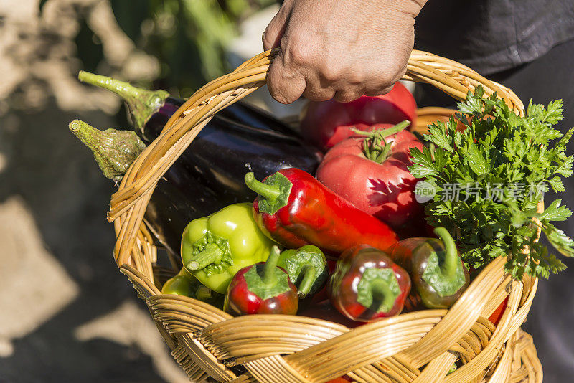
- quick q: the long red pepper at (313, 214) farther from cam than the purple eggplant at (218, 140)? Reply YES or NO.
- NO.
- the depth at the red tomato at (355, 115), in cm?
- Around 54.0 cm.
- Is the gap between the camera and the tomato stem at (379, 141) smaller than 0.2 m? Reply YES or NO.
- NO.
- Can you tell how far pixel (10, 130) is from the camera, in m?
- Around 0.737 m.
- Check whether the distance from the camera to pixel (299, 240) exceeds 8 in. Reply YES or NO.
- YES.
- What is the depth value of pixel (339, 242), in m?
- Around 0.473 m.
